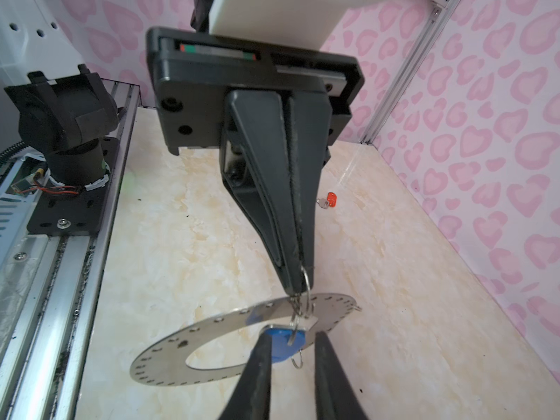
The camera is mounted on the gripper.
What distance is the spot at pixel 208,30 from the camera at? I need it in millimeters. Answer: 128 mm
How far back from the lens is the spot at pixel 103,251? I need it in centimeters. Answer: 32.1 cm
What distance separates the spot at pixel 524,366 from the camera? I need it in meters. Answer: 0.397 m
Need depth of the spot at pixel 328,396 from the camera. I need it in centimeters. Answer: 6.3 cm
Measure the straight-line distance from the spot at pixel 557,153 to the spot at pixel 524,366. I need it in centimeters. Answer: 38.2 cm
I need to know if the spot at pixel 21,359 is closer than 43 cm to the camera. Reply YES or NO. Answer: YES
